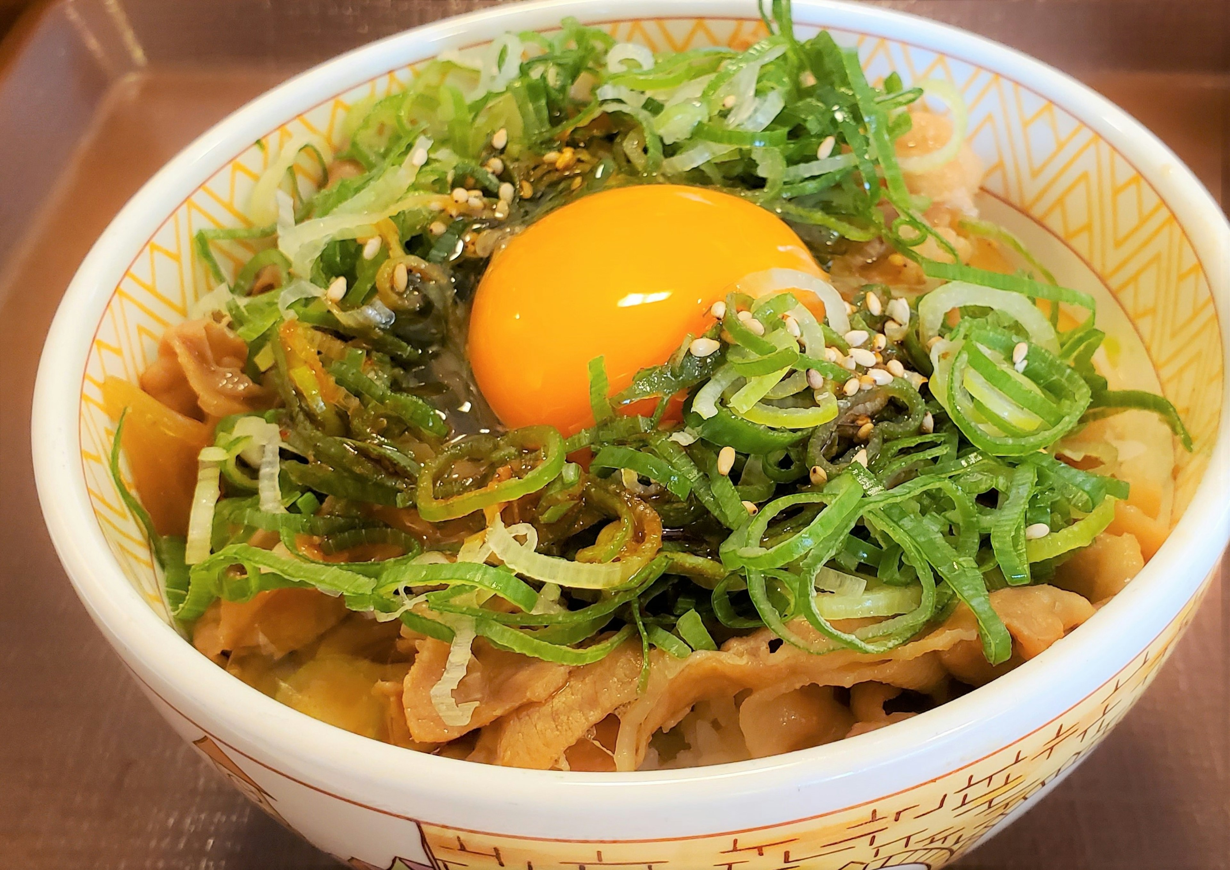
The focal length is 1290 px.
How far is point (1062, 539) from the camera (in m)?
0.133
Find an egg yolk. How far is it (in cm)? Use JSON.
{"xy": [613, 293], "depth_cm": 15.2}
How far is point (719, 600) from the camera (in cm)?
13.3
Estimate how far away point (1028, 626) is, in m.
0.124
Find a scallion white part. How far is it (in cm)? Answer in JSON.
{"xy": [984, 300], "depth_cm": 14.9}
